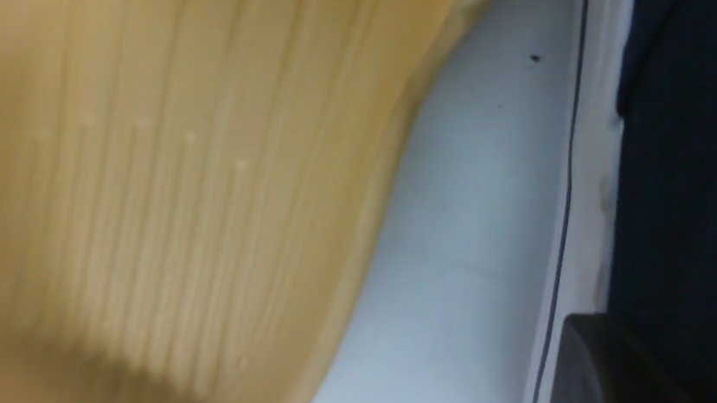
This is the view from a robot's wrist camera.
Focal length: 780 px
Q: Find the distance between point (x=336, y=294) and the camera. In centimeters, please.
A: 15.0 cm, roughly.
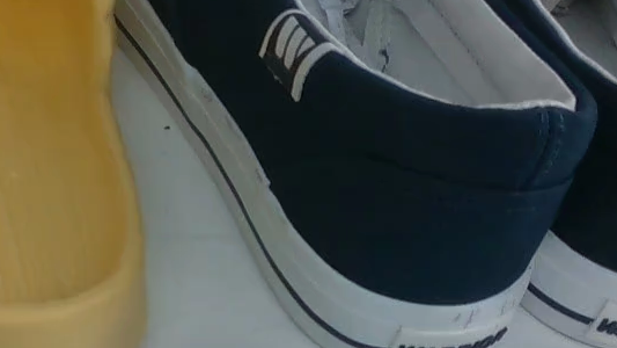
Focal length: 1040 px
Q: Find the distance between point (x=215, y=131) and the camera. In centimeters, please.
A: 28.0 cm, roughly.
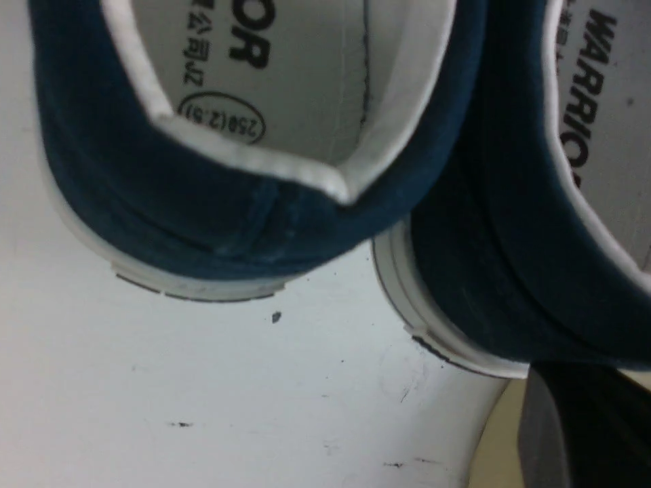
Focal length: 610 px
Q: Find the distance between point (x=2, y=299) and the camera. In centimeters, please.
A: 19.5 cm, roughly.
